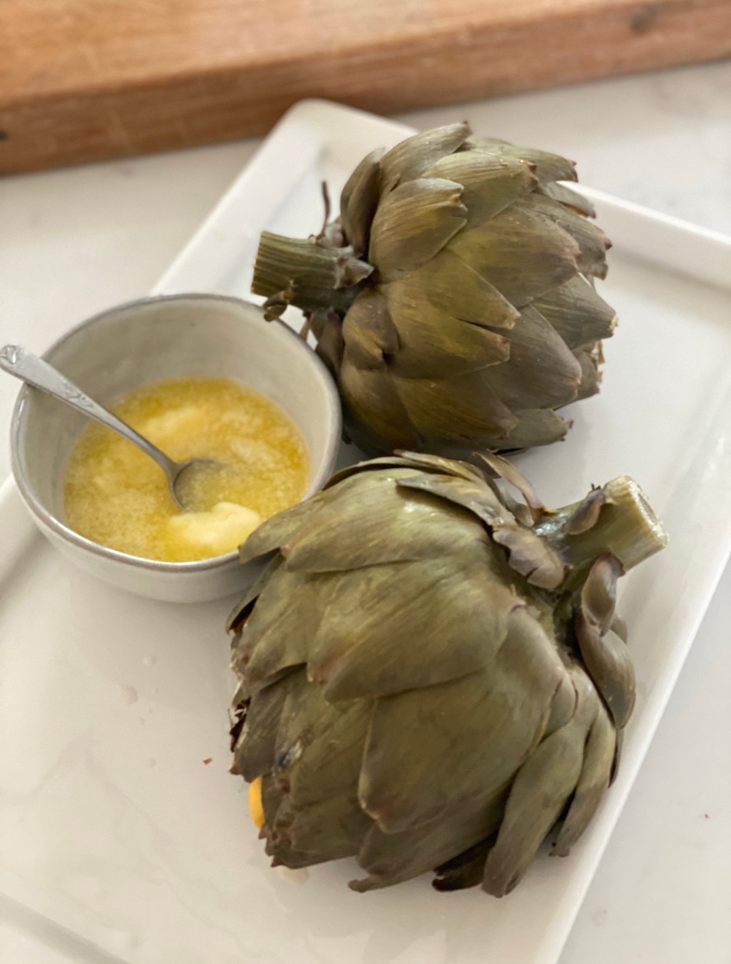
Query: So how far away from us is the bowl rim @ [135, 558] in this picture (mm)?
Result: About 455 millimetres
Query: width of the green artichoke @ [434, 669] (mm)?
Result: About 115 millimetres
Query: For my lab report, what is the width of the bowl rim @ [135, 558] (mm)?
Result: About 98 millimetres
Query: What is the longest dimension of the pat of butter @ [216, 527] (mm)?
Result: About 28 millimetres
Query: how wide would u say the melted butter @ [185, 434] is
Use mm.
Result: About 80 millimetres
Query: What's farther from the viewpoint: the green artichoke @ [434, 669] or the melted butter @ [185, 434]?
Result: The melted butter
